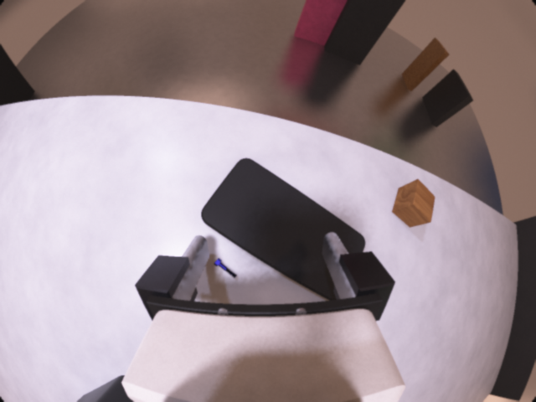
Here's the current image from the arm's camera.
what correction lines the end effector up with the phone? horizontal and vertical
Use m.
Right: 0.01 m / up: 0.01 m.
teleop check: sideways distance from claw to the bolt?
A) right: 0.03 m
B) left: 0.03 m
B
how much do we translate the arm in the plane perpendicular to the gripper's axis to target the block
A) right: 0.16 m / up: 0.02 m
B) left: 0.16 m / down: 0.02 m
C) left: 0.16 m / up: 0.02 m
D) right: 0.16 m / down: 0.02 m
A
